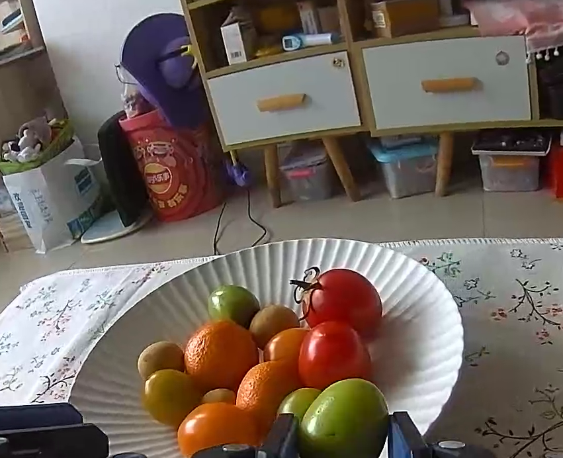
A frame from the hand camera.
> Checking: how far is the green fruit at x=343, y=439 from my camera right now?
~4.7 in
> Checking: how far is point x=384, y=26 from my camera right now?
~39.5 in
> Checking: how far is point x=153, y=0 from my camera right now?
~53.6 in
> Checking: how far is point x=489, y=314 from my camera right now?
~10.8 in
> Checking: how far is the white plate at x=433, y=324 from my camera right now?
~8.8 in
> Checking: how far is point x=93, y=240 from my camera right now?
~59.3 in
